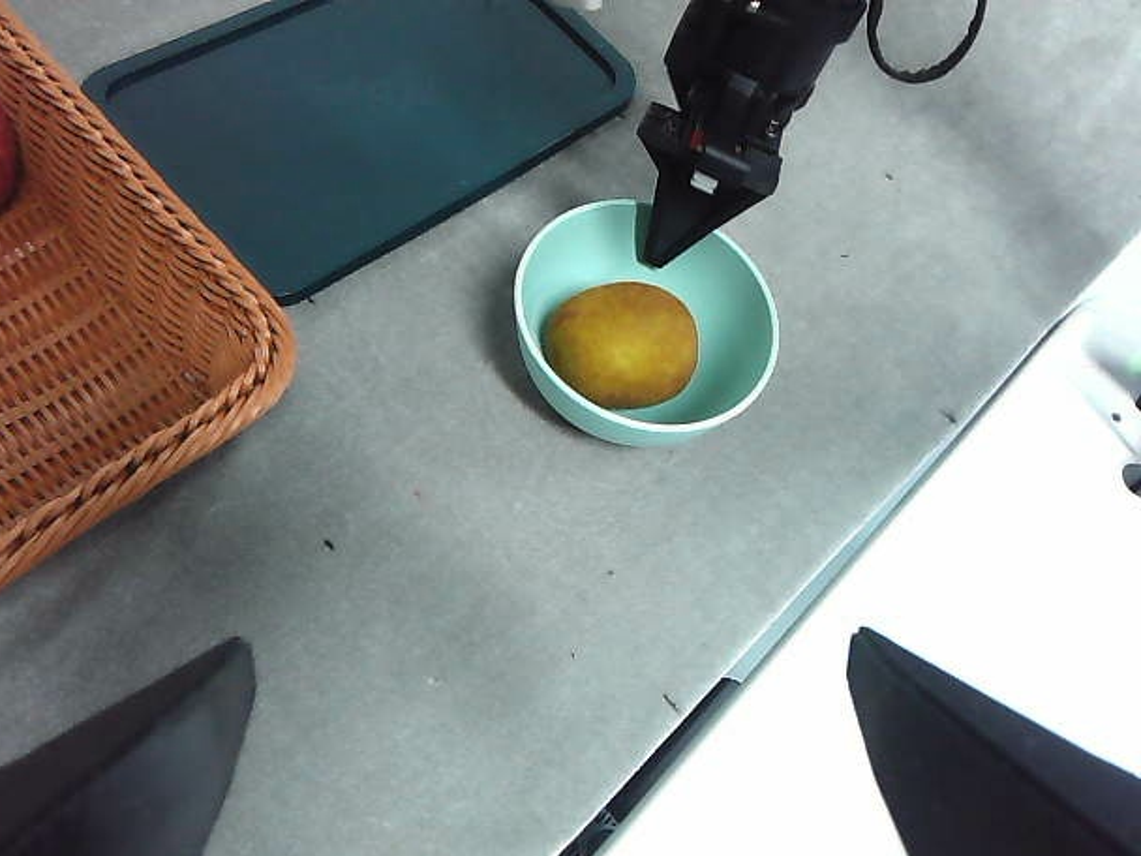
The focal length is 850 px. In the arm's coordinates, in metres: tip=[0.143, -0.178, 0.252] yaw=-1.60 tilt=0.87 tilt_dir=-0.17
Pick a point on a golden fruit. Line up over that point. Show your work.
Golden fruit: pixel (620, 344)
Spot straight below the gripper: (464, 817)
Offset right in the picture ≈ 0.056 m
Offset up in the picture ≈ 0.185 m
Picture right, in the arm's axes = (cos(yaw), sin(yaw)) = (cos(-1.60), sin(-1.60)) = (-0.029, -1.000)
Picture up, in the arm's axes = (-sin(yaw), cos(yaw)) = (1.000, -0.029)
Move = offset right × picture right + offset up × picture up = 0.056 × (-0.029, -1.000) + 0.185 × (1.000, -0.029) = (0.183, -0.061) m
New position = tip + move = (0.143, -0.178) + (0.183, -0.061) = (0.326, -0.239) m
Distance to move = √(0.183² + (-0.061)²) = 0.193 m
Lined up before moving (within 0.02 m)? 0.193 ≥ 0.02, so no
